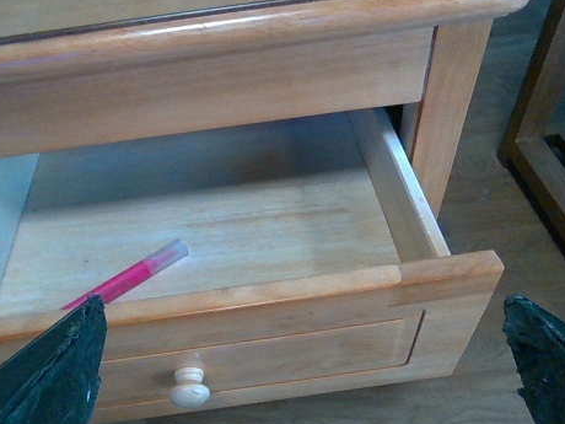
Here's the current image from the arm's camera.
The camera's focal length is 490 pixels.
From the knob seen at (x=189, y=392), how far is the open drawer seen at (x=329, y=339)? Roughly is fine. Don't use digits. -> Four inches
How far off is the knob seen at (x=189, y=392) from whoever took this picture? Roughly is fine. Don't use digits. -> Twelve inches
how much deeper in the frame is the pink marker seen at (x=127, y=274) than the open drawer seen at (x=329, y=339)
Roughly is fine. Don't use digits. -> Three inches
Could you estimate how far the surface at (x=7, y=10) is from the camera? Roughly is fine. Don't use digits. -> Twelve inches
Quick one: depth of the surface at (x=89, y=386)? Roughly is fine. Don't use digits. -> Four inches
